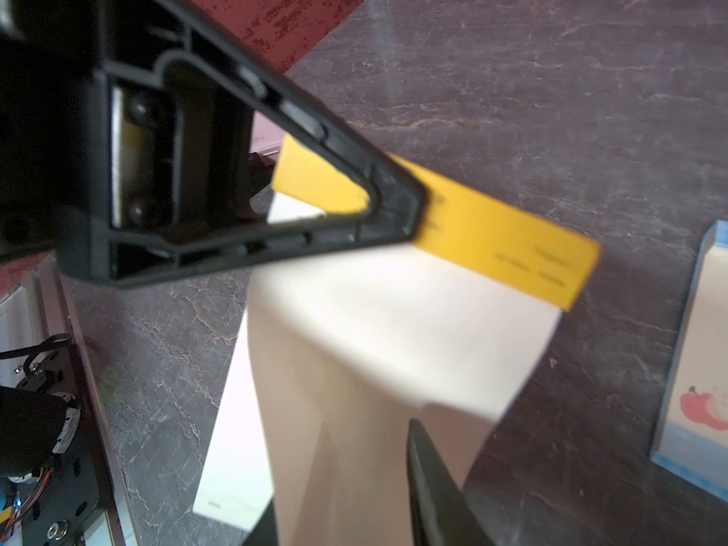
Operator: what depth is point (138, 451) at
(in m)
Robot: 0.266 meters
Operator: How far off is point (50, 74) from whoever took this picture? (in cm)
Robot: 5.9 centimeters
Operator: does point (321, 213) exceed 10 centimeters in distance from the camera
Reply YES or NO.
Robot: NO
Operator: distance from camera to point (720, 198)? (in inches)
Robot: 8.7 inches
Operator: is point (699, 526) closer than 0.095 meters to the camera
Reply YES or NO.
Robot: NO
